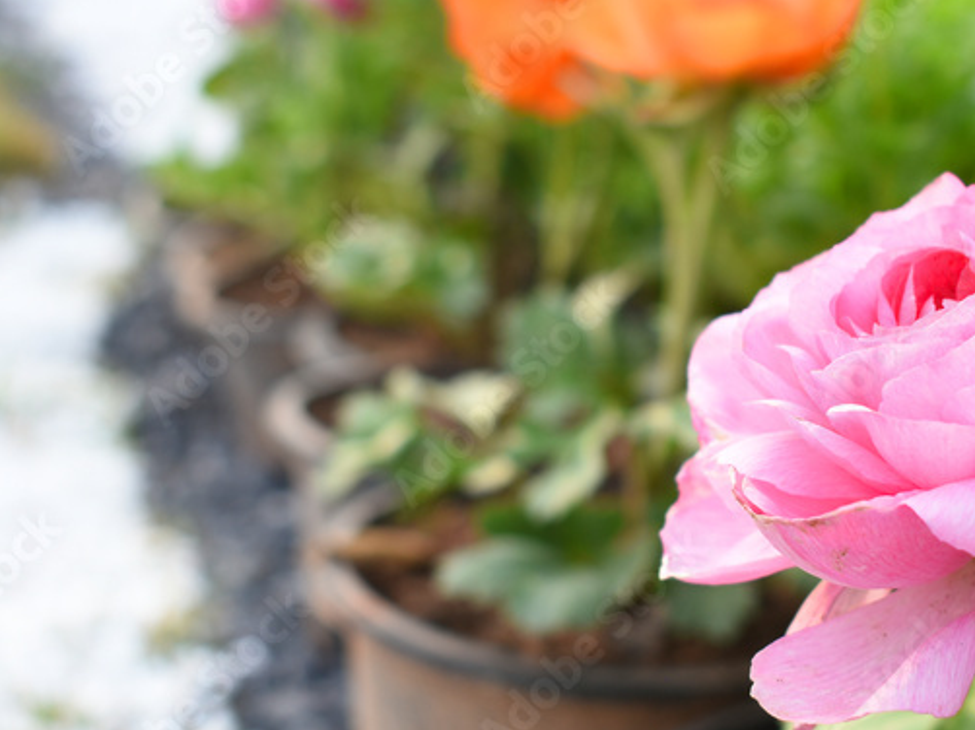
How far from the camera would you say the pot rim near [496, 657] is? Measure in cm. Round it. Somewhere near 66 centimeters.
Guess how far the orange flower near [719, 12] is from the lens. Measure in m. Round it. 0.58 meters.
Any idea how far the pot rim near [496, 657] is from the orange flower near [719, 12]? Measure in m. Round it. approx 0.19 meters
